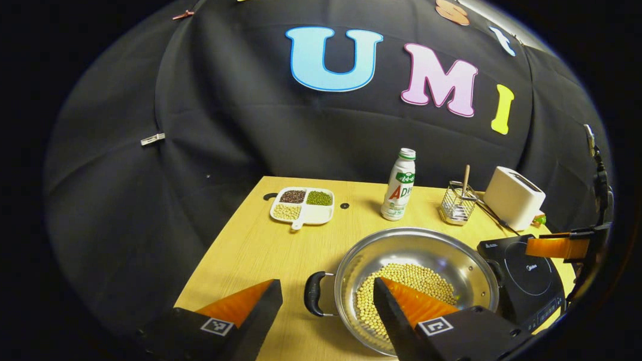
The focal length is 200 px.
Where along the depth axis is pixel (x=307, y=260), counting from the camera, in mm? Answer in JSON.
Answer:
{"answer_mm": 341}
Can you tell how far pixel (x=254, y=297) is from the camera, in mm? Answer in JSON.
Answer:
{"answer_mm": 101}
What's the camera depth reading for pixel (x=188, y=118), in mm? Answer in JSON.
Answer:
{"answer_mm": 521}
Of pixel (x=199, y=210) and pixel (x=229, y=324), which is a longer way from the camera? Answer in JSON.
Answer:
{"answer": "pixel (x=199, y=210)"}
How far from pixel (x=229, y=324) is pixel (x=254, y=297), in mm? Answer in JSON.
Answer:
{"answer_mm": 39}
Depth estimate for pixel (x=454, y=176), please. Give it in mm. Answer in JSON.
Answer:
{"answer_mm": 722}
